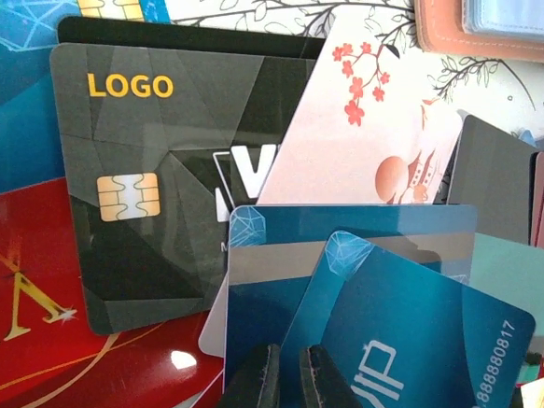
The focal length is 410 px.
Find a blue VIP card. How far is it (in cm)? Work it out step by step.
Pixel: (425, 341)
Edges: (299, 305), (509, 400)
Size in the image = sqrt((509 - 299)^2 + (400 - 305)^2) = 230 px
Real size ≈ 5.5 cm
Distance from the camera = focal length * real size / size in the image = 410 * 5.5 / 230 = 9.8 cm
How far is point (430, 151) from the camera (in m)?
0.12
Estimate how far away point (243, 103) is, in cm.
8.6
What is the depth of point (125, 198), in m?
0.08
